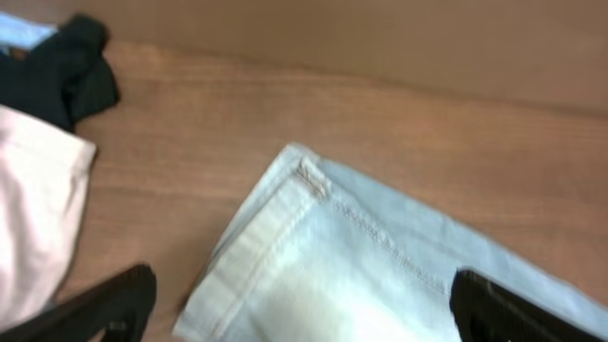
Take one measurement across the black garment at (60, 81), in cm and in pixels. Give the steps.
Physical size ~ 8.3 cm
Endpoints: (41, 43), (80, 119)
Size in pixels = sqrt((80 - 41)**2 + (119 - 43)**2) = 85 px
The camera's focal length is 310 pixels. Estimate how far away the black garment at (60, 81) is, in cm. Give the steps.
Distance from the camera = focal length * physical size / size in pixels = 310 * 8.3 / 85 = 30.3 cm
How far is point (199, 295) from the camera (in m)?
0.267
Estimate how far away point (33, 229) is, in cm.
24.3
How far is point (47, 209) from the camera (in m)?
0.251
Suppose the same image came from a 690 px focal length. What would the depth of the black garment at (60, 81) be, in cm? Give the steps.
Distance from the camera = focal length * physical size / size in pixels = 690 * 8.3 / 85 = 67.4 cm
